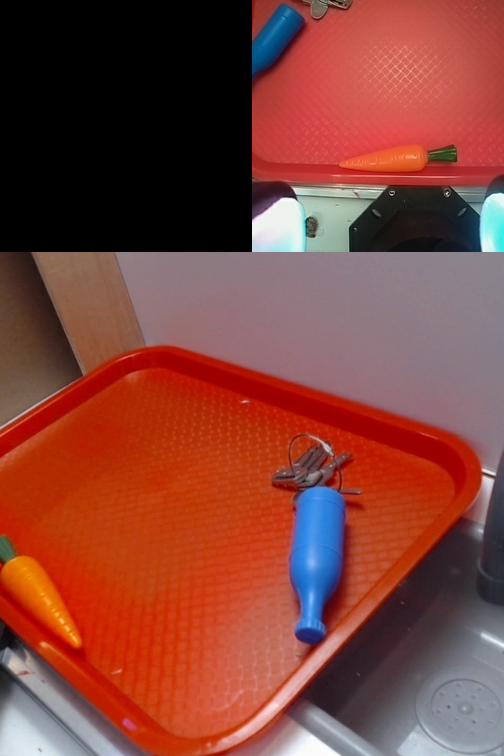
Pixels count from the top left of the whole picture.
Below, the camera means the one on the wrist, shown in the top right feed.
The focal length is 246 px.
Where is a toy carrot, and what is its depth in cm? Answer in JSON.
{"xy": [395, 158], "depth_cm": 27.8}
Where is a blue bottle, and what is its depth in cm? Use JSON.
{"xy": [268, 54], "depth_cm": 29.1}
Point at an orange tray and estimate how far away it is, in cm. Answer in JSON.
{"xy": [455, 40], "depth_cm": 30.9}
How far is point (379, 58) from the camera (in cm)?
30.8
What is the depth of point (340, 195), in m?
0.30
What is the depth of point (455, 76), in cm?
30.4
